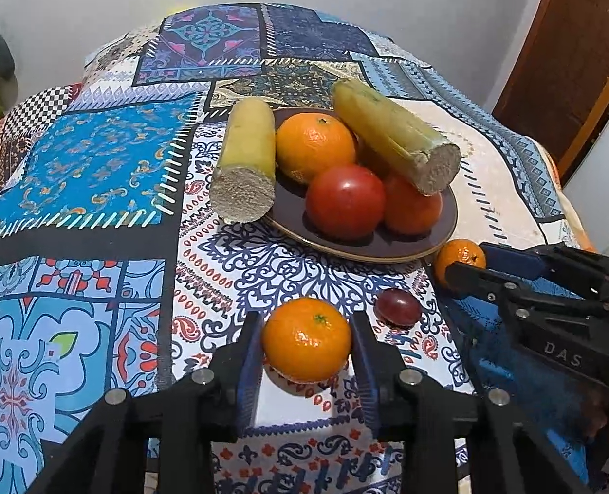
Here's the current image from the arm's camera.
As far as I can tell, the small round orange mandarin at (306, 339) is 10 cm from the camera.
Seen from the camera, the surface at (156, 361) lies at a depth of 12 cm.
The surface at (175, 170) is at a depth of 21 cm.
The depth of the small dark purple grape at (398, 306) is 16 cm.
The estimated depth of the patterned blue patchwork tablecloth at (79, 164) from the camera is 21 cm.
distance from the patterned blue patchwork tablecloth at (79, 164) to the small dark purple grape at (398, 306) is roughly 28 cm
